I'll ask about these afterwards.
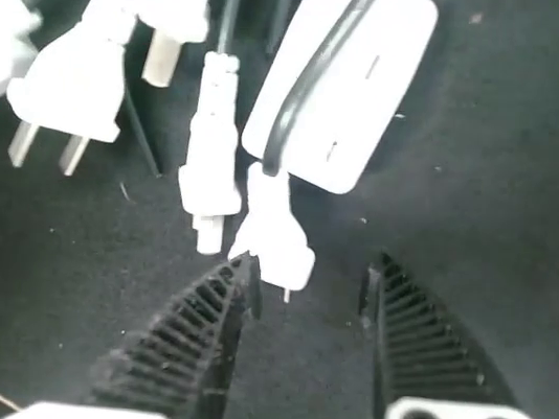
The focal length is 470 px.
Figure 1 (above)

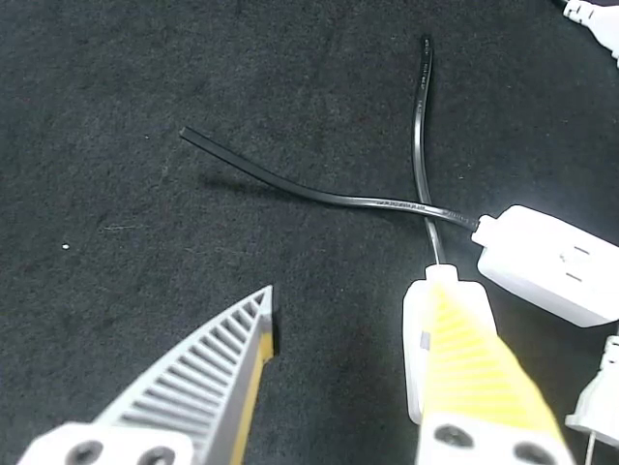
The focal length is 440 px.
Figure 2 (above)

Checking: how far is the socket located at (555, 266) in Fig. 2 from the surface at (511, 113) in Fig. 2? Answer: 0.084 metres
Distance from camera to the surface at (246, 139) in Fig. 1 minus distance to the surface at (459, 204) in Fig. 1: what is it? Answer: -0.025 metres
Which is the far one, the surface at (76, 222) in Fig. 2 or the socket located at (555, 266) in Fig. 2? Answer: The surface at (76, 222) in Fig. 2
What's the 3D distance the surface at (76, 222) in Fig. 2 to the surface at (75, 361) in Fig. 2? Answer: 0.058 metres
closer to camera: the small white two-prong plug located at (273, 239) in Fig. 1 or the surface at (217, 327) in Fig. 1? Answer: The surface at (217, 327) in Fig. 1
